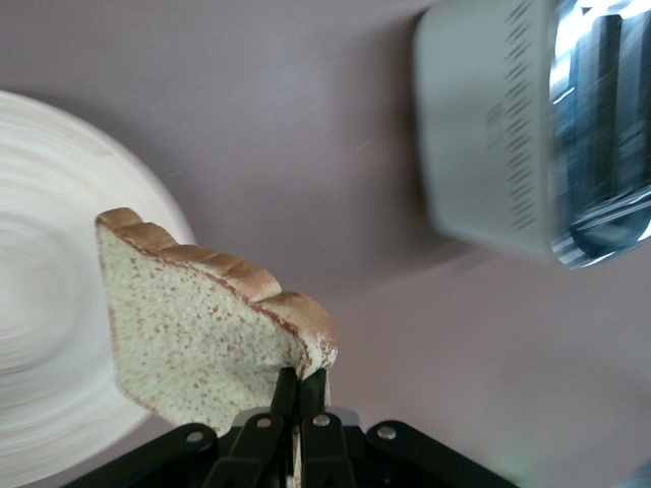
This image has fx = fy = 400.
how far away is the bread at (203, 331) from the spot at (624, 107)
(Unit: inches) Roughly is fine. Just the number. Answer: 13
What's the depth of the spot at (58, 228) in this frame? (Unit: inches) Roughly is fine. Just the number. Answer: 12
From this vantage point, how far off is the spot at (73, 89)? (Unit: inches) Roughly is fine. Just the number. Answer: 12
